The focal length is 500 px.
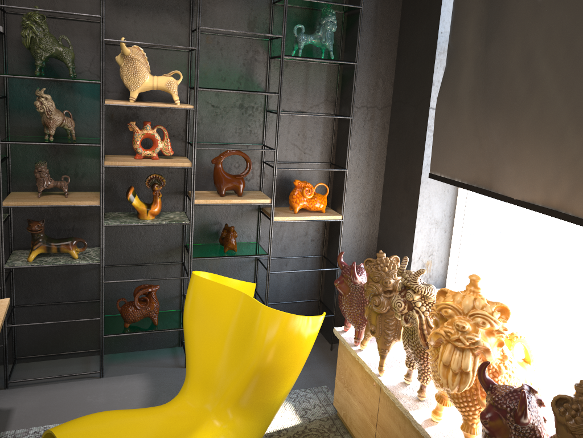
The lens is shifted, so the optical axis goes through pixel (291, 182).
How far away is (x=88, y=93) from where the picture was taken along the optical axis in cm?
292

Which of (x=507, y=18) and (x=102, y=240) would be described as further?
(x=102, y=240)

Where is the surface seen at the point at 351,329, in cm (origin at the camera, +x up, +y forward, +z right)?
(-78, 267, 32)

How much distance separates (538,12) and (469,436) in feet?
5.71

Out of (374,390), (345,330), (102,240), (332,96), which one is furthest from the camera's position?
(332,96)

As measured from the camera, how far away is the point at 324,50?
10.7 ft

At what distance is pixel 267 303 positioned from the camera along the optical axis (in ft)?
10.7

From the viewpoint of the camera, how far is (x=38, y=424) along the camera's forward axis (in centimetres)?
256

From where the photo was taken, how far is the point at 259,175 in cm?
336

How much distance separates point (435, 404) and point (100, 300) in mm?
1898

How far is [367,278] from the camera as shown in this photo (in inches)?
90.4

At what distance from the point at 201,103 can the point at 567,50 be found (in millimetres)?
2005

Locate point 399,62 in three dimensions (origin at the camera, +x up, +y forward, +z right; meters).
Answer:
(0.78, 3.28, 0.71)

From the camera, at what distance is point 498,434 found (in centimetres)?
149

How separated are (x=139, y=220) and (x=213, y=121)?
77cm

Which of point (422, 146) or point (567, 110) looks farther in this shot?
point (422, 146)

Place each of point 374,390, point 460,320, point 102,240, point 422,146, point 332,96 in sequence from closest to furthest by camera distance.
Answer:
1. point 460,320
2. point 374,390
3. point 102,240
4. point 422,146
5. point 332,96

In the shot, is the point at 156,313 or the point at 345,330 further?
the point at 156,313

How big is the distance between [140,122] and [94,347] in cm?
146

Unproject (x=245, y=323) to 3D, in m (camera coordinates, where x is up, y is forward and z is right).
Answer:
(-0.59, 2.12, -0.20)

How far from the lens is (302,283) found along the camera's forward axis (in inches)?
143

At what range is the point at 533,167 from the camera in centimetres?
222

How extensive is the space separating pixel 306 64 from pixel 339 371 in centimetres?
190
